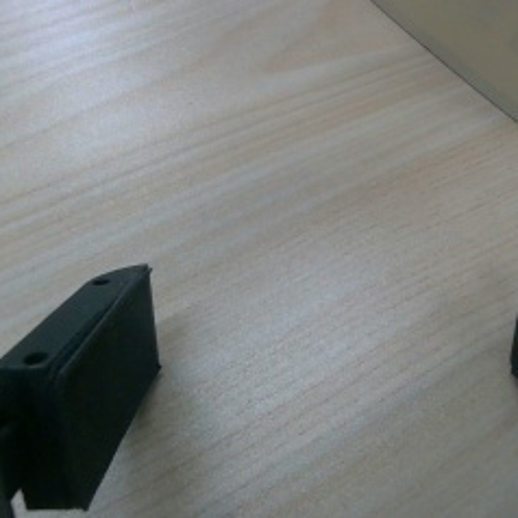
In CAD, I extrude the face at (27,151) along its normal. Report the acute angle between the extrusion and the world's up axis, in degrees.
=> 0
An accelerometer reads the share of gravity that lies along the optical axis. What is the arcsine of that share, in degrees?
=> 61
